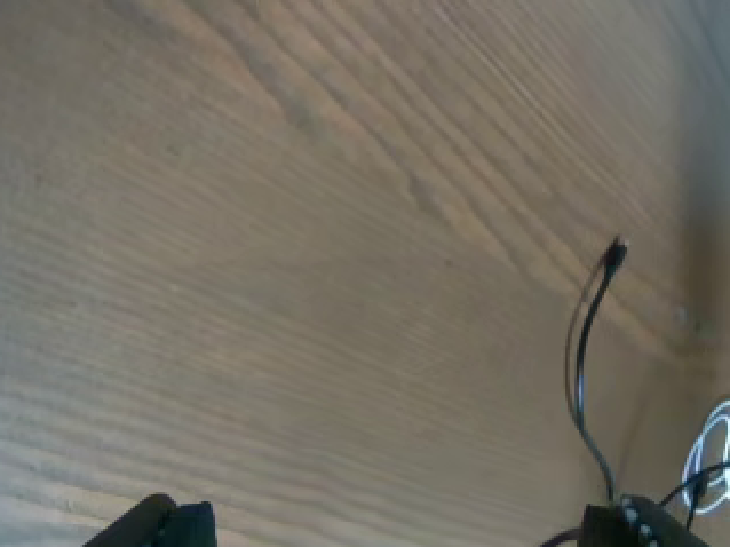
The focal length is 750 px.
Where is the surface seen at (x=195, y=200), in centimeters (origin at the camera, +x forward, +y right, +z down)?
(29.9, -6.7, -2.9)

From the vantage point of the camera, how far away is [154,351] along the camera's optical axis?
0.979 feet

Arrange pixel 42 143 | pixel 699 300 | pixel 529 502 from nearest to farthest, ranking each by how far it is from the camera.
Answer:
pixel 42 143, pixel 529 502, pixel 699 300

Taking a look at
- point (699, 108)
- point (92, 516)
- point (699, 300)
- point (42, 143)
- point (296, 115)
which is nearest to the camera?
point (42, 143)

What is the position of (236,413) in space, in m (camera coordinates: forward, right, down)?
(0.328, -0.055, 0.061)

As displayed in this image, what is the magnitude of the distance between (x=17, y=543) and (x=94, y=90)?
16.7 centimetres

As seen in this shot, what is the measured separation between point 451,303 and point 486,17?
15.1 centimetres

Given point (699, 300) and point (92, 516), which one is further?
point (699, 300)

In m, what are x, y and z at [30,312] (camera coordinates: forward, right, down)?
(0.266, -0.117, 0.014)

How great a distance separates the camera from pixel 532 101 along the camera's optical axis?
0.419 m

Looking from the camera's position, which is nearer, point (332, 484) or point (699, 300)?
point (332, 484)

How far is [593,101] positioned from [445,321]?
17.3 centimetres

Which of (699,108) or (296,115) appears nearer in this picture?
(296,115)

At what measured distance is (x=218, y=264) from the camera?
310mm

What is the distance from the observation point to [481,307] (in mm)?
420

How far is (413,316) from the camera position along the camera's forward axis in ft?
1.271

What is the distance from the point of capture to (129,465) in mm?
300

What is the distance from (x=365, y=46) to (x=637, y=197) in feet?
0.843

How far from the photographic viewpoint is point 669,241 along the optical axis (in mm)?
544

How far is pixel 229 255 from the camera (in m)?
0.313

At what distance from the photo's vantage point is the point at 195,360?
1.020ft

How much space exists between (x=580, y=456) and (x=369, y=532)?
194 mm

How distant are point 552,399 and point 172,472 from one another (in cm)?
26.3
